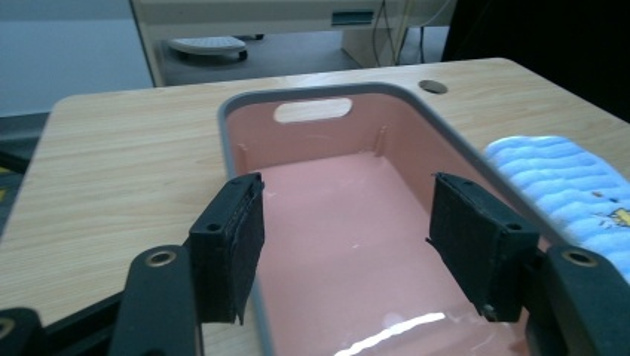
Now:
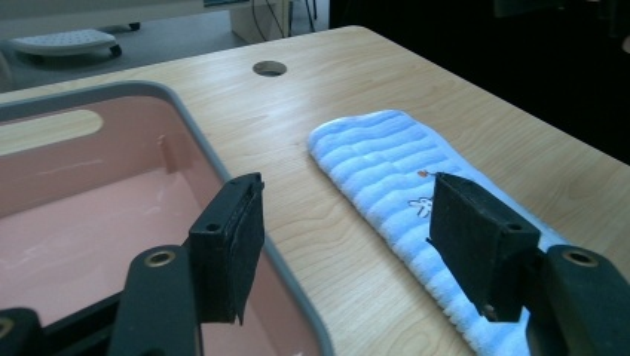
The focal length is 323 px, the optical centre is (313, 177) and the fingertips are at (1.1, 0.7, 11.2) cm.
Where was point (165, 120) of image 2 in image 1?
[395, 115]
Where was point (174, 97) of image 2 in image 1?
[417, 97]
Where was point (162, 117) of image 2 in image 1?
[394, 112]
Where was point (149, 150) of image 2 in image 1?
[369, 136]
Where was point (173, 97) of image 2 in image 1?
[416, 97]
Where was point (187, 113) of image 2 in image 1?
[435, 111]
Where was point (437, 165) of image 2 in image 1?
[609, 190]
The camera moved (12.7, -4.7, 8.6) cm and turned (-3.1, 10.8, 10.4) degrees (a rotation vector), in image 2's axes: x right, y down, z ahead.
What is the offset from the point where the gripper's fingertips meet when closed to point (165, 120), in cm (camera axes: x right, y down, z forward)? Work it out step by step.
Match in image 1: (395, 115)
Lens distortion: small
Corrected for the turn = (395, 115) rotated by (3.1, -10.8, -10.4) degrees = (320, 90)
Disparity in x = 320 - 165 = 155 px
Pixels from centre = 320 - 313 = 7 px
Depth = (focal length × move right - pixels from centre × move ahead) / disparity = (323 × 12.7 - 7 × 8.6) / 155 = (4102.1 - 60.2) / 155 = 4041.9 / 155 = 26.1 cm
Right of the camera = (x - centre x) × depth / focal length = (165 - 313) × 26.1 / 323 = -12.0 cm
Down from the camera = (y - centre y) × depth / focal length = (120 - 177) × 26.1 / 323 = -4.6 cm
From the fingertips = (right, down, depth) - fingertips = (-12.0, -4.6, 26.1) - (1.1, 0.7, 11.2) = (-13.1, -5.3, 14.9) cm
Would closing now pinch that exact spot? no
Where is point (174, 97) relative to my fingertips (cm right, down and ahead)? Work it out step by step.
Match in image 1: (417, 97)
Lens distortion: small
Corrected for the turn = (417, 97) rotated by (3.1, -10.8, -10.4) degrees = (337, 70)
Disparity in x = 337 - 174 = 163 px
Pixels from centre = 337 - 313 = 24 px
Depth = (focal length × move right - pixels from centre × move ahead) / disparity = (323 × 12.7 - 24 × 8.6) / 163 = (4102.1 - 206.4) / 163 = 3895.7 / 163 = 23.9 cm
Right of the camera = (x - centre x) × depth / focal length = (174 - 313) × 23.9 / 323 = -10.3 cm
Down from the camera = (y - centre y) × depth / focal length = (97 - 177) × 23.9 / 323 = -5.9 cm
From the fingertips = (right, down, depth) - fingertips = (-10.3, -5.9, 23.9) - (1.1, 0.7, 11.2) = (-11.4, -6.6, 12.7) cm
Would closing now pinch that exact spot? no
